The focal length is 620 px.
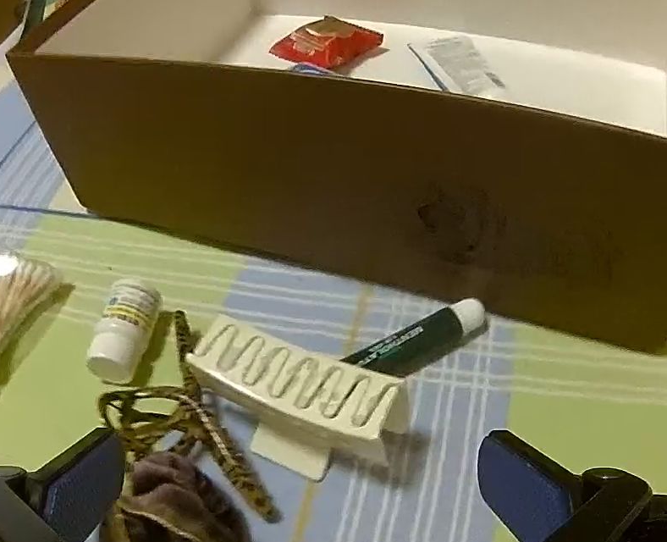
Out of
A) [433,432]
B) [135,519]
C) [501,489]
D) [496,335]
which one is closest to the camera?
[501,489]

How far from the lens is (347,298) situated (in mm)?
315

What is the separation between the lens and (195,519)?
19.4cm

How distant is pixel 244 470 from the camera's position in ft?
0.812

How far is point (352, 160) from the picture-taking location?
0.833 ft

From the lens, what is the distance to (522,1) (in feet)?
1.341

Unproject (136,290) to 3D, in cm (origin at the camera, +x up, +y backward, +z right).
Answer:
(-0.9, -29.9, -9.6)

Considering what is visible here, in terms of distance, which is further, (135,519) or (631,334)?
(631,334)

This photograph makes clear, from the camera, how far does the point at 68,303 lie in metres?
0.331

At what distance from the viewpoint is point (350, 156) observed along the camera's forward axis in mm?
252

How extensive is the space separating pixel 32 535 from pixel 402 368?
223 mm

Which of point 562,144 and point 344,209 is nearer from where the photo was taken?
point 562,144

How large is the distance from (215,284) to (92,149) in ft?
0.326

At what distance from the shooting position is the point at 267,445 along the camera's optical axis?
0.262 meters

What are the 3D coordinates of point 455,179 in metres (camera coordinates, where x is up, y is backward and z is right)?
(0.035, -0.239, 0.047)

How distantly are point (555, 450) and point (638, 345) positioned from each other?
0.066m

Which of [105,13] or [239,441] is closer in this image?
[239,441]

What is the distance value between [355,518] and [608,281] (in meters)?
0.142

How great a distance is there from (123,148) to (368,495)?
207mm

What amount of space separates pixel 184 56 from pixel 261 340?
0.274 metres

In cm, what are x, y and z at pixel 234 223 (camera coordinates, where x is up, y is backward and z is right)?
(2.5, -32.2, -5.0)

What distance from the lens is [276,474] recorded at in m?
0.256

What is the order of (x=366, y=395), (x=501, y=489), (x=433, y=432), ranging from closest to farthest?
(x=501, y=489) → (x=366, y=395) → (x=433, y=432)
